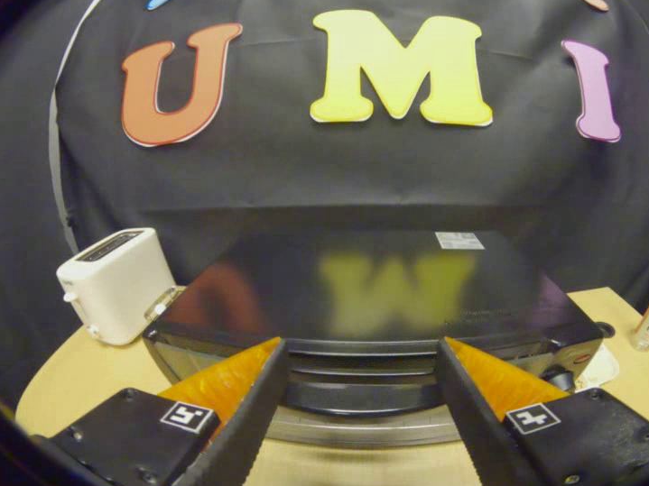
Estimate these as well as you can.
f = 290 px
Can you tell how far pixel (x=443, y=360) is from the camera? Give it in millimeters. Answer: 126
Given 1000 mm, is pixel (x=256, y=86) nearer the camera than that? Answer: Yes
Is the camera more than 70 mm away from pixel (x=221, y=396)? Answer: Yes
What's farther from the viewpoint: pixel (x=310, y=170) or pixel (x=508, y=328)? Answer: pixel (x=310, y=170)
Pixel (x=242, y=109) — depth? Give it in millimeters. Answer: 487
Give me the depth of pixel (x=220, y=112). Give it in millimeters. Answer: 489
